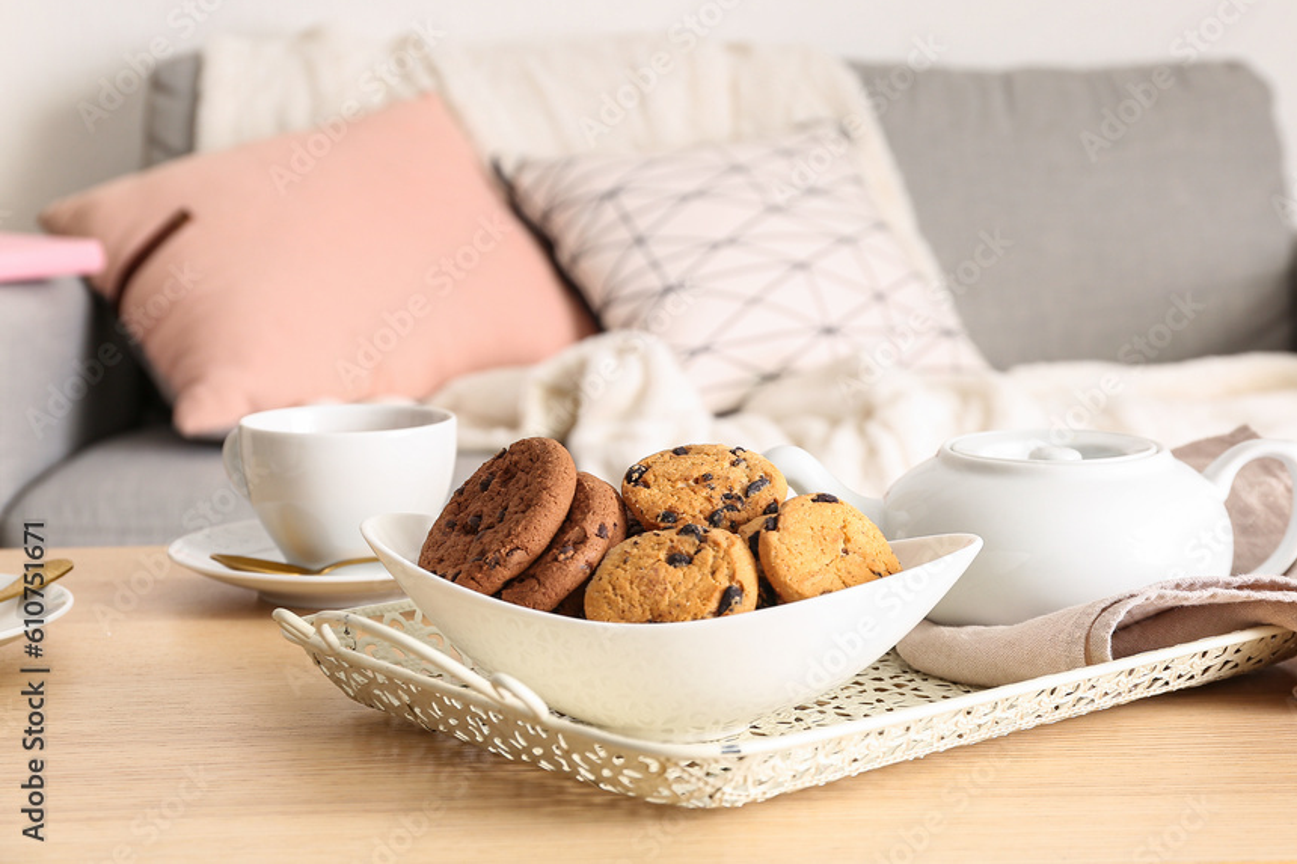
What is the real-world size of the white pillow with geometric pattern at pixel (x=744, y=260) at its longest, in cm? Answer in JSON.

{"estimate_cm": 47.2}

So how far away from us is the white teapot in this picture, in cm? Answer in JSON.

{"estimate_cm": 88.0}

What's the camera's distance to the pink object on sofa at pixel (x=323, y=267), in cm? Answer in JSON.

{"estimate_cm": 177.2}

